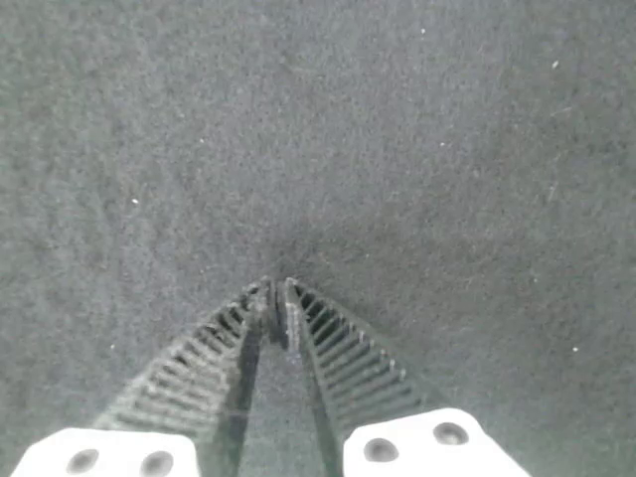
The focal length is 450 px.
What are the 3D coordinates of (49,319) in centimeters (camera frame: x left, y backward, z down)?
(7.6, -13.1, 2.5)

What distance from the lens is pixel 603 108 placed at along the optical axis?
124mm

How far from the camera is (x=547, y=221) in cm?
12.9

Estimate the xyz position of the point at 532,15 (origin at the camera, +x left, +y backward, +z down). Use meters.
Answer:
(-0.058, -0.120, -0.057)

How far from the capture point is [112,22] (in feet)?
0.390

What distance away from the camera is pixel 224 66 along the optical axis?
0.397ft

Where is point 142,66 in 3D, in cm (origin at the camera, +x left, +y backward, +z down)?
(4.5, -12.1, -4.4)

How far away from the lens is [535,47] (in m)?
0.121

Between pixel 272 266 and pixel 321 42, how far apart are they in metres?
0.063

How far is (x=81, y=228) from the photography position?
128 mm

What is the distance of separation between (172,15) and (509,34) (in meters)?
0.089

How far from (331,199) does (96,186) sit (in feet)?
0.215

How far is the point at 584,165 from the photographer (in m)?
0.127

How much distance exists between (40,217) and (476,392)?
13.7cm

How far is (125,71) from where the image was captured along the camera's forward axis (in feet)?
0.396

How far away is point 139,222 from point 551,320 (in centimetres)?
12.3

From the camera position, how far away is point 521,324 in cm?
13.4

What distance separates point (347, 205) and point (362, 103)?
2.8cm
